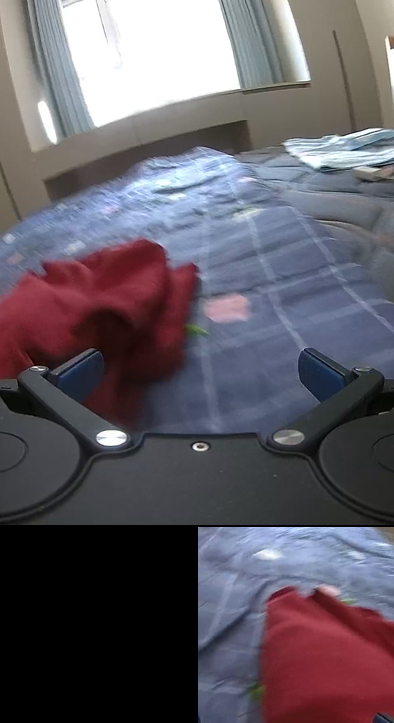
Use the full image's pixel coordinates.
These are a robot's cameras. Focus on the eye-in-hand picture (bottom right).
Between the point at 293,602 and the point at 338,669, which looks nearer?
the point at 338,669

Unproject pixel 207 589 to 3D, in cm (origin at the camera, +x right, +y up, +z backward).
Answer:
(-11.8, 4.9, -34.8)

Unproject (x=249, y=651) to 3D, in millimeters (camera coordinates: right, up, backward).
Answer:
(-50, -28, -286)

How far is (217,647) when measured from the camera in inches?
10.83

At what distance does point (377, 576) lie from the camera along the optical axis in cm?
58.4

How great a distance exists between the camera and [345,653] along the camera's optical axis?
0.765ft

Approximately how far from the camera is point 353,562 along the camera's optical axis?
1.970 ft

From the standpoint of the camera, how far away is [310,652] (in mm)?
228

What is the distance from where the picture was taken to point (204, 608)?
313 millimetres

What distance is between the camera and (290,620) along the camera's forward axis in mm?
267

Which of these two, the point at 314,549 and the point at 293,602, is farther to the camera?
the point at 314,549

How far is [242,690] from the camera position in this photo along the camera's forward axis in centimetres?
24.2

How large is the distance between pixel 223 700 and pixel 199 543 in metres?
0.341

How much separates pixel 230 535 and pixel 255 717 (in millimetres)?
426

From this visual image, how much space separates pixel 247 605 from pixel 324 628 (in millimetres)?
132

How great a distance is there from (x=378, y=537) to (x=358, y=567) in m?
0.409

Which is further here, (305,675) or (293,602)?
(293,602)
